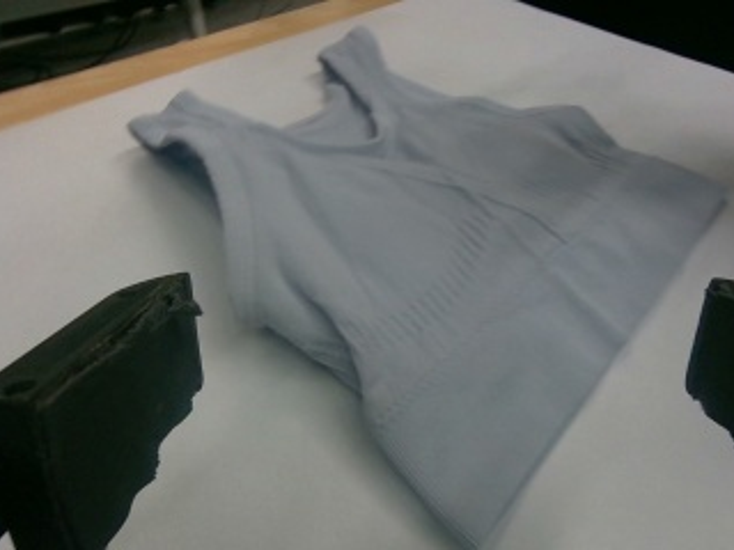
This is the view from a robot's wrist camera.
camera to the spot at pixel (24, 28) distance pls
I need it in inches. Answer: 69.2in.
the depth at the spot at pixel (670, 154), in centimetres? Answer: The spot at pixel (670, 154) sits about 37.0cm away.
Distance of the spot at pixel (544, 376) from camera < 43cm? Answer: yes
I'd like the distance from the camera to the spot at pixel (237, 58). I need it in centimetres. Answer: Roughly 45.6cm.
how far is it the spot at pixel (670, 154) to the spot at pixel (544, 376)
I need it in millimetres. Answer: Just about 256mm.
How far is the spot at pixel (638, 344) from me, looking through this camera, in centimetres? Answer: I'd estimate 24.5cm.
